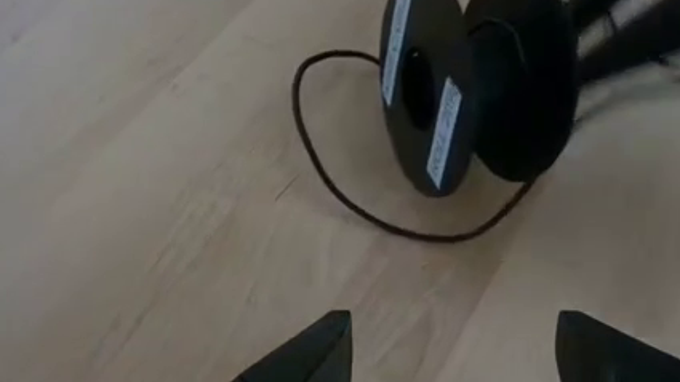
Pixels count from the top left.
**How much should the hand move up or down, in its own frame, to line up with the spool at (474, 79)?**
Up by 5.0 cm

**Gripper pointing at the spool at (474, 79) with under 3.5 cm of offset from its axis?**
No

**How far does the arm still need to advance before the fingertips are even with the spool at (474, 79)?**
About 4.9 cm

